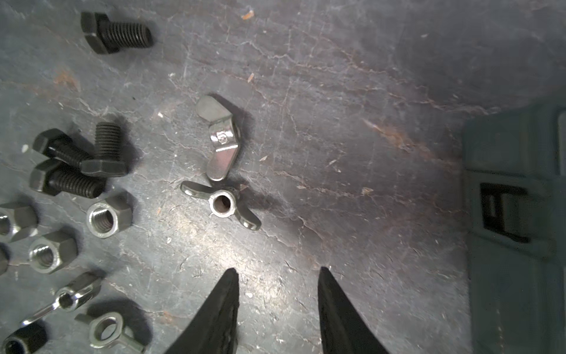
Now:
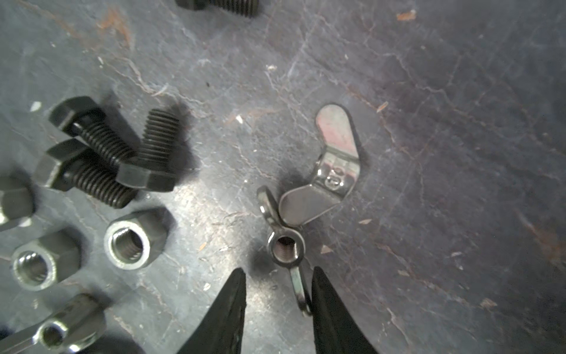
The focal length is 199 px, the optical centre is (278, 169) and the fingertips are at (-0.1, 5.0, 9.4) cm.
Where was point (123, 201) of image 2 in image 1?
[93, 191]
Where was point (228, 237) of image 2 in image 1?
[174, 199]
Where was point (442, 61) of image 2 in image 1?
[280, 36]
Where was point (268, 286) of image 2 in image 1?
[211, 225]
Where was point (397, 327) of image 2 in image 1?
[310, 228]
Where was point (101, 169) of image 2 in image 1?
[73, 173]
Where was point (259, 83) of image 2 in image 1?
[166, 87]
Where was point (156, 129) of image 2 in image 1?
[102, 135]
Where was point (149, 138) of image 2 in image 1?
[99, 141]
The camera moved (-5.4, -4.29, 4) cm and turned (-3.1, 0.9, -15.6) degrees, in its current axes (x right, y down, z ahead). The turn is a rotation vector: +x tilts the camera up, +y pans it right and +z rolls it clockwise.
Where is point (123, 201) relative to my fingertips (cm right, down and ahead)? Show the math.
Match in image 1: (93, 191)
Lens distortion: small
Without the rotation = (93, 191) rotated by (3.1, -0.9, 15.6) degrees = (89, 129)
Disparity in y = 129 - 201 = -72 px
Pixels from centre = 129 - 169 = -40 px
Depth = (focal length · move down - pixels from centre · move ahead) / disparity = (199 · (-4.29) - (-40) · 4) / (-72) = (-853.71 - (-160)) / (-72) = -693.71 / (-72) = 9.6 cm
Right of the camera = (x - centre x) · depth / focal length = (123 - 278) · 9.6 / 199 = -7.5 cm
Down from the camera = (y - centre y) · depth / focal length = (201 - 169) · 9.6 / 199 = 1.5 cm
From the fingertips = (right, down, depth) - fingertips = (-7.5, 1.5, 9.6) - (-0.1, 5.0, 9.4) = (-7.4, -3.5, 0.2) cm
Between the fingers? no
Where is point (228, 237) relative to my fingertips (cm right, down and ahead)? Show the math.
Match in image 1: (174, 199)
Lens distortion: small
Without the rotation = (174, 199) rotated by (3.1, -0.9, 15.6) degrees = (167, 159)
Disparity in y = 159 - 237 = -78 px
Pixels from centre = 159 - 169 = -10 px
Depth = (focal length · move down - pixels from centre · move ahead) / disparity = (199 · (-4.29) - (-10) · 4) / (-78) = (-853.71 - (-40)) / (-78) = -813.71 / (-78) = 10.4 cm
Right of the camera ≈ -2.6 cm
Down from the camera ≈ 3.3 cm
From the fingertips = (right, down, depth) - fingertips = (-2.6, 3.3, 10.4) - (-0.1, 5.0, 9.4) = (-2.5, -1.7, 1.0) cm
Between the fingers? no
